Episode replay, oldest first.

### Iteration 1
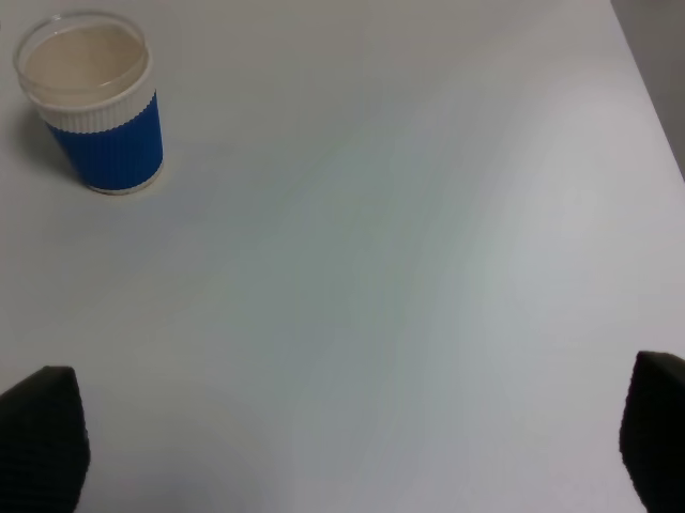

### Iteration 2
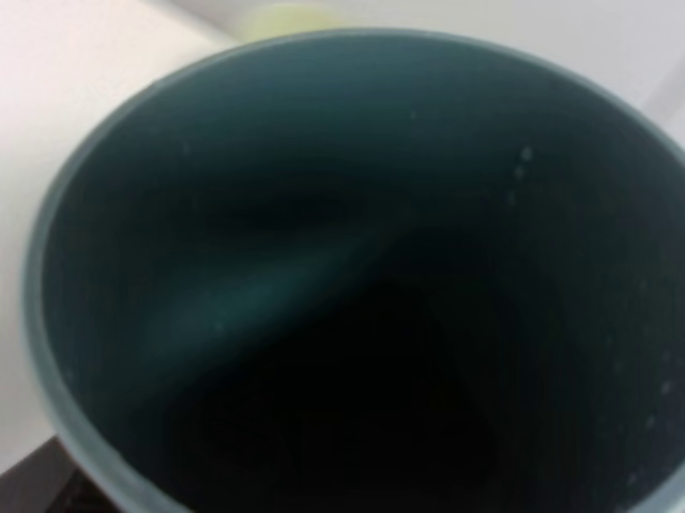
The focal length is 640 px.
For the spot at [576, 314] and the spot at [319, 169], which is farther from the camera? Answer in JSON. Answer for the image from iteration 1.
{"estimate": "spot at [319, 169]"}
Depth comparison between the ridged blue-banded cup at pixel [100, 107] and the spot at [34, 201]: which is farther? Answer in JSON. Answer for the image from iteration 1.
{"estimate": "spot at [34, 201]"}
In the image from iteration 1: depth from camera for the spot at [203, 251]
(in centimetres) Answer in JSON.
{"estimate_cm": 41.0}
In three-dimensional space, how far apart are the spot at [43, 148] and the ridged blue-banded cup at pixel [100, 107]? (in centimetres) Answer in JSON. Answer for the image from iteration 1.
{"estimate_cm": 11.7}
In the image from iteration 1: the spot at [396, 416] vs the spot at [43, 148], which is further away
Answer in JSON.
{"estimate": "spot at [43, 148]"}
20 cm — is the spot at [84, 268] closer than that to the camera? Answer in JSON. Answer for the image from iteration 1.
{"estimate": false}
